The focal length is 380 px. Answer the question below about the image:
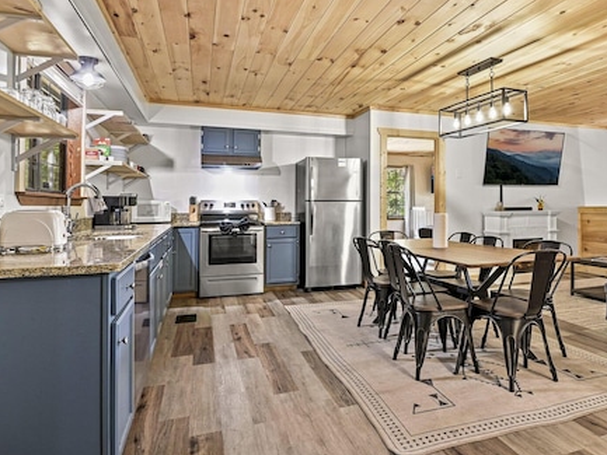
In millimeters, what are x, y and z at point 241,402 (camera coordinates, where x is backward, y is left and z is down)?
(-2283, 362, 1018)

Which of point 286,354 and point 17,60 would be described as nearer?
point 17,60

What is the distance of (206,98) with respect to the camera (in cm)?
468

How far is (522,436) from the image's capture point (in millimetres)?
1959

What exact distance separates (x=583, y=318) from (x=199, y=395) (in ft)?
12.5

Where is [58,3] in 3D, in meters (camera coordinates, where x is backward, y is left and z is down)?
(-1.86, 1.24, -1.14)

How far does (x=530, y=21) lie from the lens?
2648 millimetres

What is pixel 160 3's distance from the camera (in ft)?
7.83

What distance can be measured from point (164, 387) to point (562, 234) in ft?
20.8

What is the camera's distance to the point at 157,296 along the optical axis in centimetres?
300

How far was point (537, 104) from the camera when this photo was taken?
492 centimetres

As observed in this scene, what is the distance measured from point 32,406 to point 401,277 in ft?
6.74

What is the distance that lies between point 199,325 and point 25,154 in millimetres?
2190

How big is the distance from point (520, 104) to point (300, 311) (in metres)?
2.84

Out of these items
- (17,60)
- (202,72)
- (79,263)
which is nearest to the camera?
(79,263)

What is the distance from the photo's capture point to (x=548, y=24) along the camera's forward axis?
269 cm

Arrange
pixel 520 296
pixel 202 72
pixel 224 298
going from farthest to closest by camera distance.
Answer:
pixel 224 298, pixel 202 72, pixel 520 296

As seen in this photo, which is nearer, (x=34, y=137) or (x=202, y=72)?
(x=34, y=137)

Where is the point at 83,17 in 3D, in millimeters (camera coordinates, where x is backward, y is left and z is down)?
(-2066, 1234, -1181)

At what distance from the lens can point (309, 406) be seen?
2.24m

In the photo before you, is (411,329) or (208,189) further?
(208,189)

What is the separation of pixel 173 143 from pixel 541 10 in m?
4.28

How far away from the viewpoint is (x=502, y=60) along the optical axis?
133 inches
